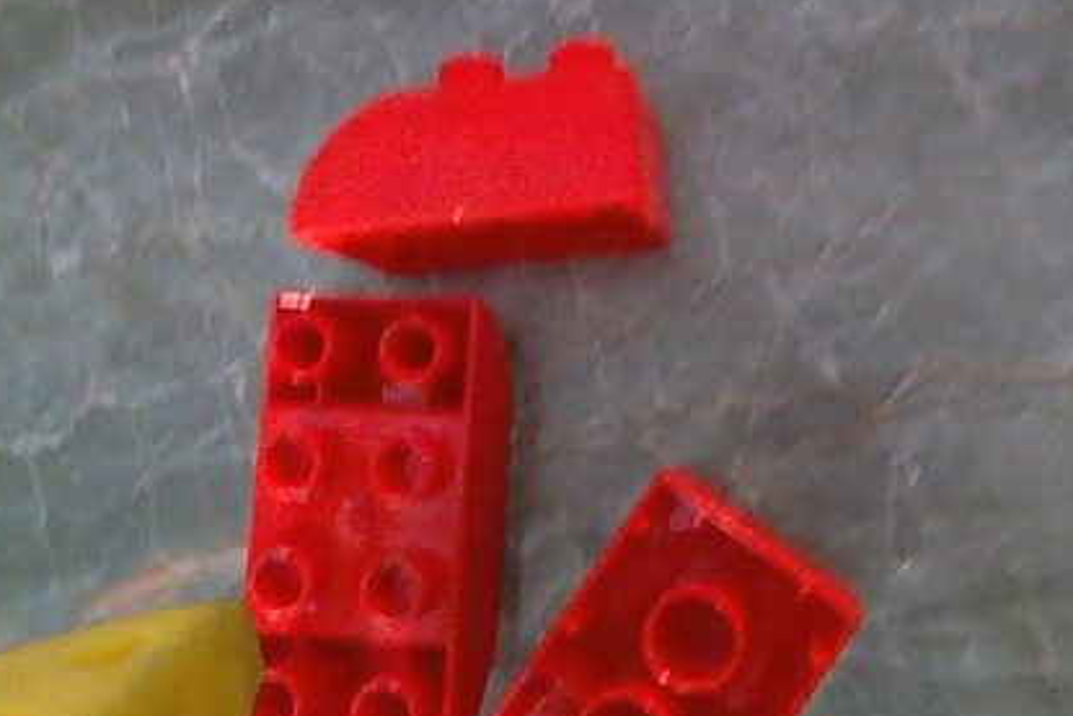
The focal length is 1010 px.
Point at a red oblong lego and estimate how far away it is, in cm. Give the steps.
Pixel: (373, 569)
Opposite edges: (252, 520), (502, 535)
Span in pixels = √((502 - 252)² + (535 - 520)²) = 250 px
Real span ≈ 3.5 cm
Depth = focal length × real span / span in pixels = 1010 × 3.5 / 250 = 14.1 cm
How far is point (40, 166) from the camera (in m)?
0.176
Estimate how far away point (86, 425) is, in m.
0.167
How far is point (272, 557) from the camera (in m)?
0.136
